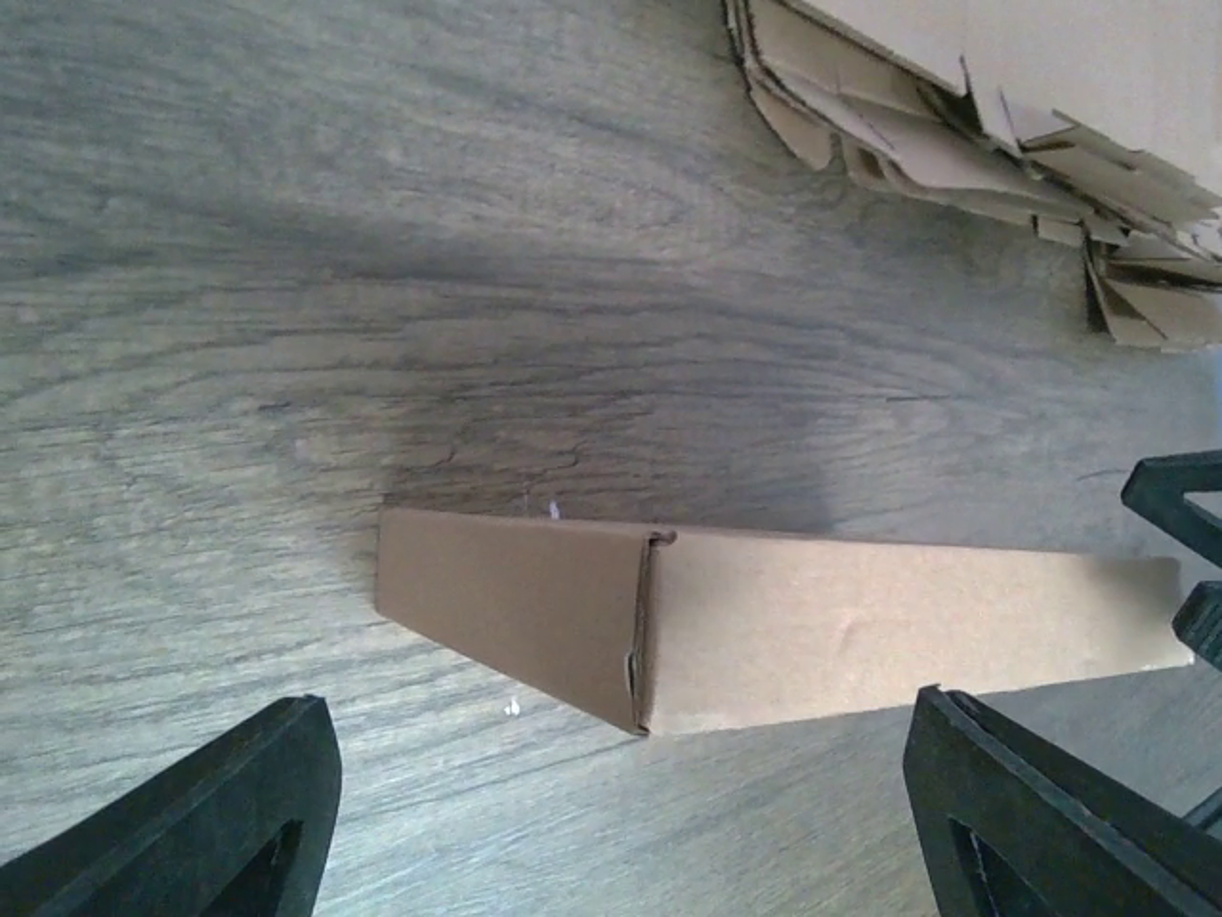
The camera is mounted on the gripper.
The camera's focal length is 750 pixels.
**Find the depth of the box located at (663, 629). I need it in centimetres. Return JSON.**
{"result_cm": 11.2}

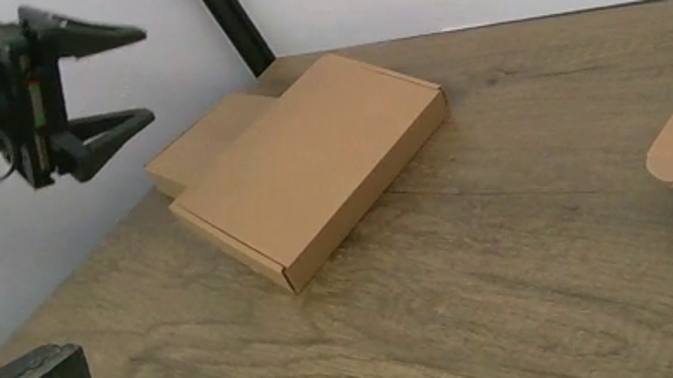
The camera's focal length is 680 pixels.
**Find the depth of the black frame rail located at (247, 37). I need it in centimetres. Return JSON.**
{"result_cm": 91.4}

